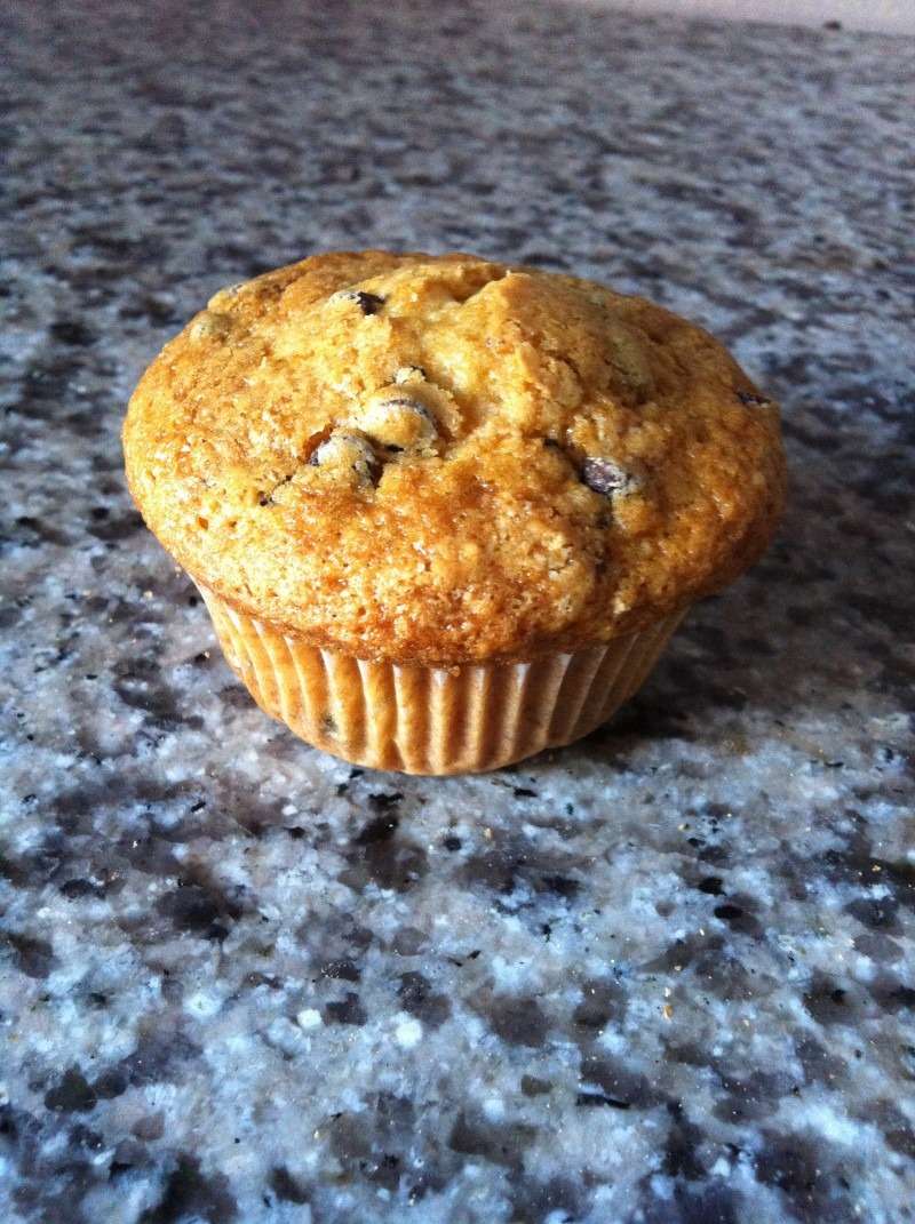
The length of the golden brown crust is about 8.3 centimetres.
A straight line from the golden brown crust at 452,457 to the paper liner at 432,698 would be 3.3 centimetres long.
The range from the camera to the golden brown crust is 22.2 centimetres.
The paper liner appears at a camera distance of 23.3 centimetres.
